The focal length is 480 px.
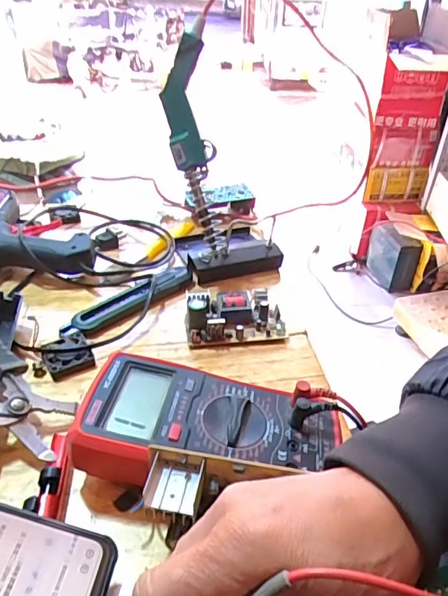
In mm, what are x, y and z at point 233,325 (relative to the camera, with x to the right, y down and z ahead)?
(9, 27, 468)

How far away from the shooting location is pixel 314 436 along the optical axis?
33.7 cm

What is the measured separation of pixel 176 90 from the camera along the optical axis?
48.1 centimetres

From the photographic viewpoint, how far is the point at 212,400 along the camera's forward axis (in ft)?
1.141

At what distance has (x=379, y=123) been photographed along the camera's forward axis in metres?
1.425

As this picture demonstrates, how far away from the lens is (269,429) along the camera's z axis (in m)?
0.335

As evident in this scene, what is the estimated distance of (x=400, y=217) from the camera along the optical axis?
58.09 inches

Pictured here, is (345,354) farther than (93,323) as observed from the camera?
Yes

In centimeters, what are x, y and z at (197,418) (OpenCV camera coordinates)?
(-1.8, 8.4, 33.3)

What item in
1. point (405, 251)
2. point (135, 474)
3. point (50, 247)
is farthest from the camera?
point (405, 251)

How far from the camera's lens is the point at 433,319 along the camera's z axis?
1.251 metres

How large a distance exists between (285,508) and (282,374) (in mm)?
232

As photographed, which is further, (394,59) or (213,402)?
(394,59)

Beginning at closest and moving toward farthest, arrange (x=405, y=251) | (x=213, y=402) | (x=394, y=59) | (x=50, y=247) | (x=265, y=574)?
(x=265, y=574)
(x=213, y=402)
(x=50, y=247)
(x=394, y=59)
(x=405, y=251)

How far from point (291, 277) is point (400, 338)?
561 mm

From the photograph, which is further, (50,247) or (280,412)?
(50,247)

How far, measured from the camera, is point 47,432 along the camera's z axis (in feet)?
1.229

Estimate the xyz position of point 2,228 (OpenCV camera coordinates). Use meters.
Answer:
(-0.253, -0.079, 0.546)

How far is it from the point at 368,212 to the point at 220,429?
1369mm

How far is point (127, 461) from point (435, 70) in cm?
139.1

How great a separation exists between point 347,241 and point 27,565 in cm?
149.0

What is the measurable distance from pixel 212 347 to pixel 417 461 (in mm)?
248

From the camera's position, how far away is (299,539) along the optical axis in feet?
0.641
